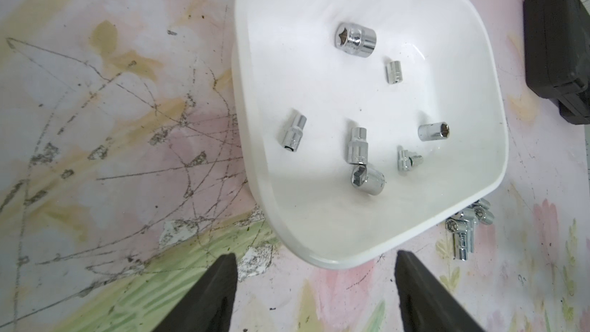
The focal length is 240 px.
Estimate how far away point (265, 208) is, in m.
0.110
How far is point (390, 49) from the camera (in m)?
0.250
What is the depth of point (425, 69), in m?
0.270
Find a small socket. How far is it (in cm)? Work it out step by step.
Pixel: (434, 131)
Edge pixels: (418, 133), (449, 130)
Span in pixels = √((449 - 418)² + (133 - 130)²) = 31 px
True span ≈ 3.1 cm
Distance from the camera = focal length · true span / span in pixels = 240 · 3.1 / 31 = 24.0 cm
